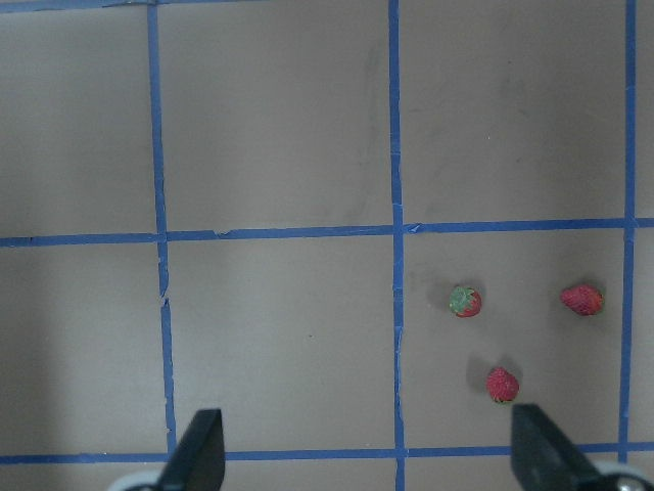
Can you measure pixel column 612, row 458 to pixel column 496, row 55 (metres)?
Looks like 0.436 metres.
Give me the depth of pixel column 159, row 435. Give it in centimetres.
Around 50.4 centimetres.
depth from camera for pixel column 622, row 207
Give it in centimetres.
Roughly 47.8 centimetres.
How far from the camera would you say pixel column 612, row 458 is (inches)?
Roughly 19.6 inches from the viewpoint.
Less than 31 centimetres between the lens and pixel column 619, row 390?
No
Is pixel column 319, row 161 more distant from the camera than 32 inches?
No
